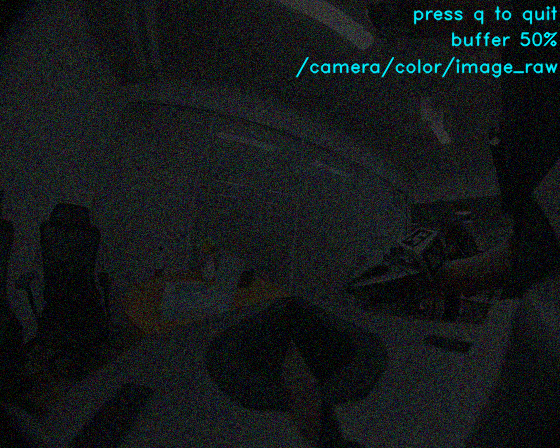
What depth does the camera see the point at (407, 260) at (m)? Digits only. 0.22
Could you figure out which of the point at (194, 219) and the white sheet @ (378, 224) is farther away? white sheet @ (378, 224)
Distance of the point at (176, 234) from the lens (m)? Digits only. 1.26
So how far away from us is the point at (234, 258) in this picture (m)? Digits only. 0.76
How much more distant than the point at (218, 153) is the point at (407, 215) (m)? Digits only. 1.43
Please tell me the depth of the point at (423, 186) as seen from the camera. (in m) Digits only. 2.64
